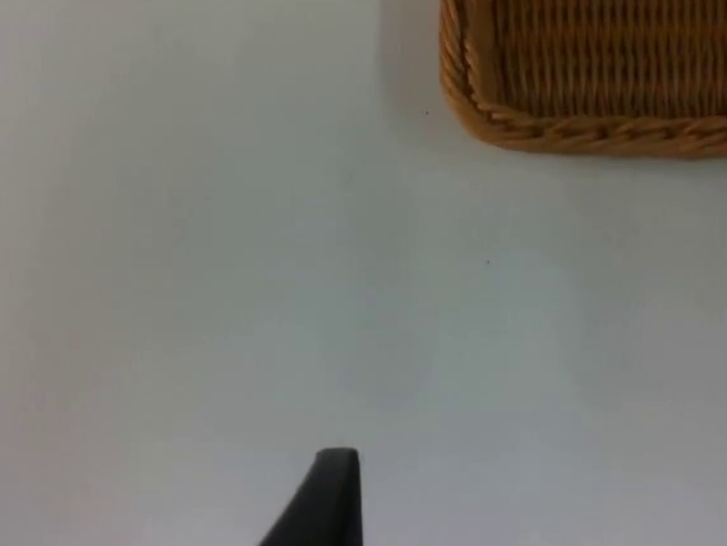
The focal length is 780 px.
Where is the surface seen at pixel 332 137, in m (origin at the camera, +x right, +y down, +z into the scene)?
(-0.015, -0.066, 0.385)

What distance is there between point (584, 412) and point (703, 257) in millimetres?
94

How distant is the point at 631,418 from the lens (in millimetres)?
351

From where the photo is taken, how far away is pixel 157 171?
381 millimetres

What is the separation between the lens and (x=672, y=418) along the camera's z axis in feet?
1.150

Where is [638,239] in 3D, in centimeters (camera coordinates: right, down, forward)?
(13.0, -1.6, 37.1)

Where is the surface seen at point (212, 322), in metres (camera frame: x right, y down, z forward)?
(-0.069, 0.023, 0.362)

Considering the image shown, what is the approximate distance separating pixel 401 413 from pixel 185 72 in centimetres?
19.8

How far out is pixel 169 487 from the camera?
1.131ft

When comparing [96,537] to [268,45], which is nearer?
[96,537]

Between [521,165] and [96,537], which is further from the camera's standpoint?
[521,165]

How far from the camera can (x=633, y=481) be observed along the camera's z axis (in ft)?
1.130

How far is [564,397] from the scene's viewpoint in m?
0.353

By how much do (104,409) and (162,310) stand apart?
5.1 centimetres

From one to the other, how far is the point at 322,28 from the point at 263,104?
0.165ft

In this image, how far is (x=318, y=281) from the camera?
0.367 m

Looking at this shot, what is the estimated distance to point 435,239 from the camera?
0.372 m

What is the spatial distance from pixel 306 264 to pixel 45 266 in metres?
0.120

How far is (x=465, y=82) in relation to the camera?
1.153 ft

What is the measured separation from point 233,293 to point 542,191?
15.5 centimetres

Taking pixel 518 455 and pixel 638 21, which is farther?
pixel 638 21
